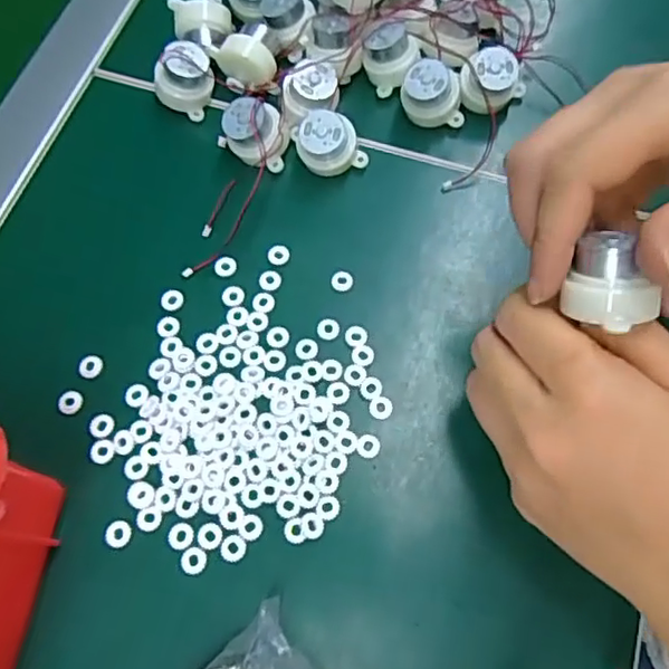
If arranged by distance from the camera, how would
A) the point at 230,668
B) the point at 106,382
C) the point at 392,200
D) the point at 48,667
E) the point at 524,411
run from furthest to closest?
the point at 392,200 > the point at 106,382 > the point at 48,667 > the point at 230,668 > the point at 524,411

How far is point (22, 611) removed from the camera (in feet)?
0.859

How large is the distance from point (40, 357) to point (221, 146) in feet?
0.464

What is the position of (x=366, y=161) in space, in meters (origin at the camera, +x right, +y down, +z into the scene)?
(0.018, -0.094, 0.347)

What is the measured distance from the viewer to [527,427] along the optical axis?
8.76 inches

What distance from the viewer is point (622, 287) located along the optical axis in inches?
8.16

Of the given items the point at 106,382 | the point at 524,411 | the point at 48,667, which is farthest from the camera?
the point at 106,382

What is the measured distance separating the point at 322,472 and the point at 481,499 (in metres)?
0.072

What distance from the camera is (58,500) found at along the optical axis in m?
0.290

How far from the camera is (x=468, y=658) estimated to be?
270mm

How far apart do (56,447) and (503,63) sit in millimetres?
293

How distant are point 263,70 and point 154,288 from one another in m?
0.133

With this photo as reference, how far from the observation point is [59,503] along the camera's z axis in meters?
0.291

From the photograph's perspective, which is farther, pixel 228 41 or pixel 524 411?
pixel 228 41

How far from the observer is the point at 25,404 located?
0.307 metres

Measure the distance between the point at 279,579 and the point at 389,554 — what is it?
0.048m

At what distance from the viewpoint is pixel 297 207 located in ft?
1.125

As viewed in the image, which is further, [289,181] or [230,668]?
[289,181]

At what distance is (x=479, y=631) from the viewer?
27.4 cm

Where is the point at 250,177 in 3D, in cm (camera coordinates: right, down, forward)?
(-4.5, -8.6, 34.9)

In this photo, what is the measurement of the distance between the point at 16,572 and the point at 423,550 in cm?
16.3

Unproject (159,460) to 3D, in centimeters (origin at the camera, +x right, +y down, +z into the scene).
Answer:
(-7.8, 5.6, 29.5)

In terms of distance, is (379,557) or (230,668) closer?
(230,668)
